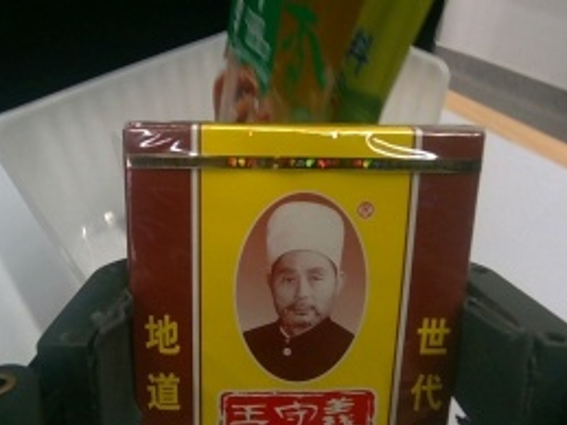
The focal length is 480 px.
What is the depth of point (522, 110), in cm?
156.5
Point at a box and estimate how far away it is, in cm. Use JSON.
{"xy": [301, 224], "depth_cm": 7.7}
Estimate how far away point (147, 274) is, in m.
0.079
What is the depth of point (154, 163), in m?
0.074
